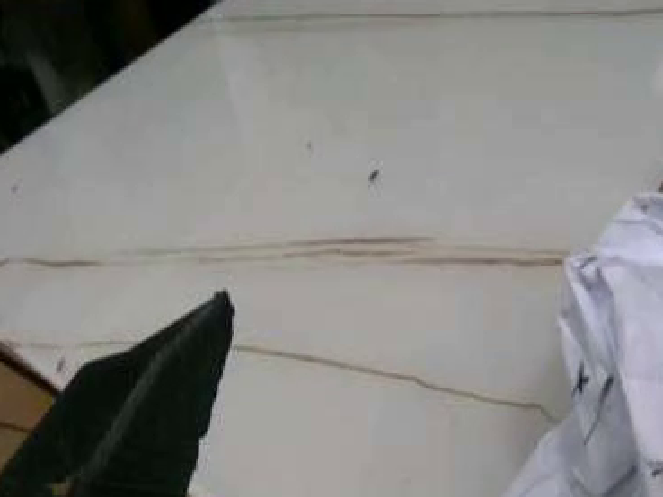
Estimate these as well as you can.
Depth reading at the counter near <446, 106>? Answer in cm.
Roughly 51.9 cm.
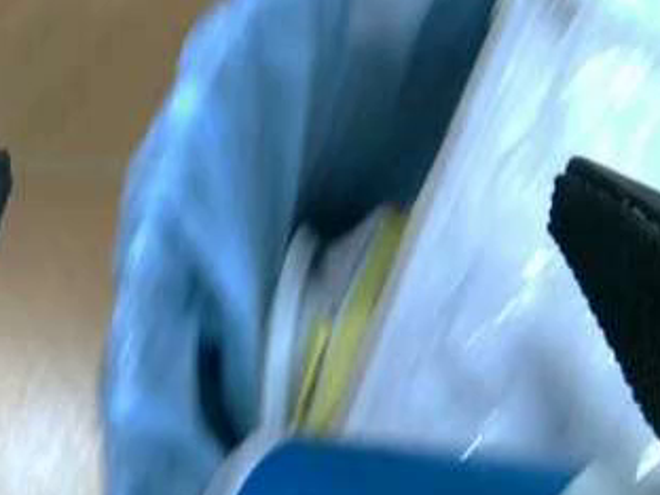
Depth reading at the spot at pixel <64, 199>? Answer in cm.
Roughly 41.0 cm.
